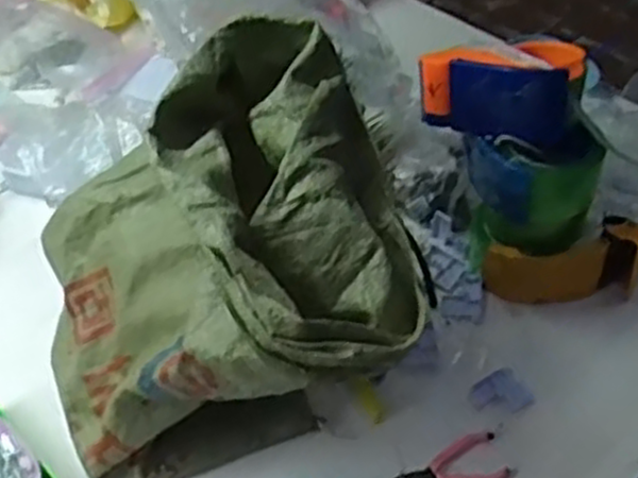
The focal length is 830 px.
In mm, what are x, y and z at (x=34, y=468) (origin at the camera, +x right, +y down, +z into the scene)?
(-242, 196, 730)

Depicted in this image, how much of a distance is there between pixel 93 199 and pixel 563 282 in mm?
462

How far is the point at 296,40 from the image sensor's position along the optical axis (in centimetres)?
68.3

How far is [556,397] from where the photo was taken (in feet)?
2.524

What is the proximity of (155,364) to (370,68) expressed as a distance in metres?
0.306

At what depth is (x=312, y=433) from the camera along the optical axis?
763mm

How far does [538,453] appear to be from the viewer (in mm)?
729

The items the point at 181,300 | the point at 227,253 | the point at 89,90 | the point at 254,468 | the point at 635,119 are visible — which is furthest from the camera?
the point at 89,90

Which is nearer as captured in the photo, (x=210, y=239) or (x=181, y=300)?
(x=210, y=239)

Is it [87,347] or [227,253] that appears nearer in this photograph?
[227,253]

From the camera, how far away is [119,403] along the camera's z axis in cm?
68.7

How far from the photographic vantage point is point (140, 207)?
27.95 inches

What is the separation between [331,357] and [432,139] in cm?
43.7

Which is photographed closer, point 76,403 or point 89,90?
point 76,403

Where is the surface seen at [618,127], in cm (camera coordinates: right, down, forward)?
(33.2, -12.3, 90.6)

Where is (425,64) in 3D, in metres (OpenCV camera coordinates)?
(0.103, -0.168, 0.791)

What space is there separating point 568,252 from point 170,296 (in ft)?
1.284

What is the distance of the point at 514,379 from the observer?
78.3 cm

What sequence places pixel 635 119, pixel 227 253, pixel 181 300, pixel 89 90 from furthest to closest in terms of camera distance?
pixel 89 90 > pixel 635 119 > pixel 181 300 > pixel 227 253

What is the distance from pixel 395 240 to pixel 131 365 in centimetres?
26.3

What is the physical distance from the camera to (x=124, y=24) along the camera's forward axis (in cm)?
116.4

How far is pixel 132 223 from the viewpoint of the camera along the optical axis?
712 millimetres

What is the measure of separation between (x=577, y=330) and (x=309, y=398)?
0.272 m
